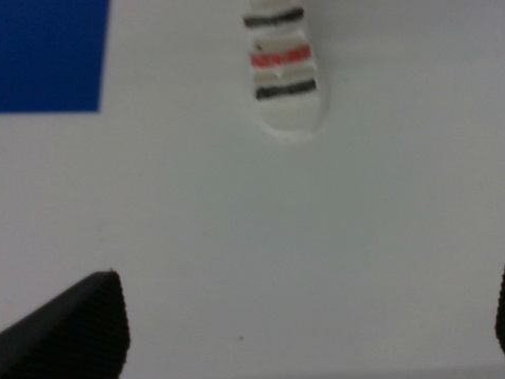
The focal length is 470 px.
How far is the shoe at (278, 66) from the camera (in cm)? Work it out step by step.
Real span: about 4.3 cm
Opposite edges: (251, 70), (316, 62)
Span in pixels = sqrt((316 - 251)^2 + (70 - 62)^2) = 65 px
Depth = focal length * real span / span in pixels = 470 * 4.3 / 65 = 31.1 cm
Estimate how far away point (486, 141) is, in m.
0.333
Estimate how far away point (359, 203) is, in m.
0.329
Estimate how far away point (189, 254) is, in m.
0.327
